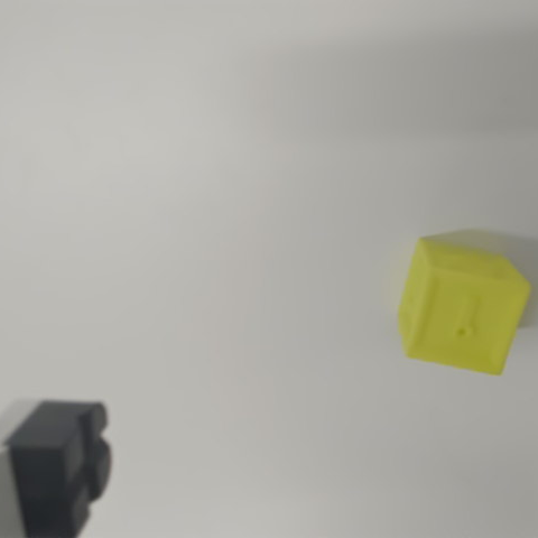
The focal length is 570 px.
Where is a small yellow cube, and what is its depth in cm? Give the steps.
Position in the image: (465, 296)
Edge pixels: (404, 293), (518, 322)
Apparent size = sqrt((518 - 404)^2 + (322 - 293)^2) = 118 px
Actual size ≈ 6.6 cm
Distance from the camera = focal length * actual size / apparent size = 570 * 6.6 / 118 = 31.9 cm
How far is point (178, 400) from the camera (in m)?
0.378
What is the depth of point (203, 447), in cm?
39.0
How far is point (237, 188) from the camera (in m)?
0.332
